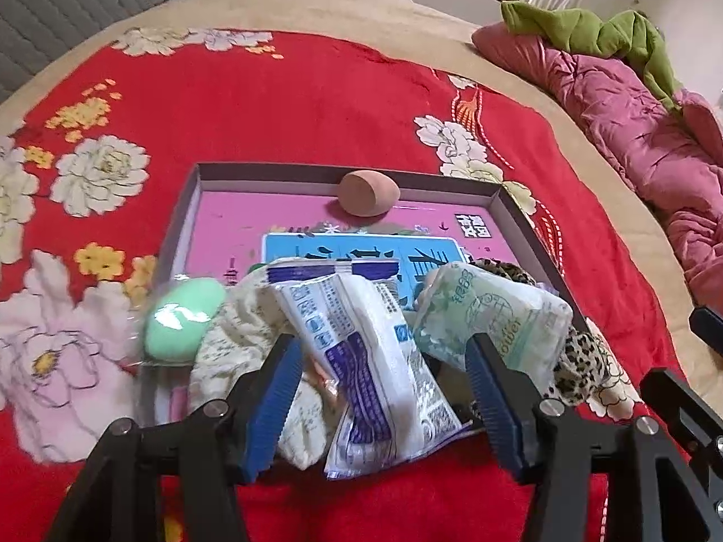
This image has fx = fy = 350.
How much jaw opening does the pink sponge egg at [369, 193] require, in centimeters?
About 5.4 centimeters, judging by the image.

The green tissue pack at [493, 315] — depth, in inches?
Its depth is about 6.5 inches.

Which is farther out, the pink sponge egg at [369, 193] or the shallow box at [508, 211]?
The shallow box, by depth.

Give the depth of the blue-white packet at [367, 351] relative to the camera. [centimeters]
Depth: 14.2 centimeters.

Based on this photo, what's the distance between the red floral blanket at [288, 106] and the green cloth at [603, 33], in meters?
roughly 1.000 meters

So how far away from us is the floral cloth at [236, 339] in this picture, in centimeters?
14.6 centimeters, roughly.

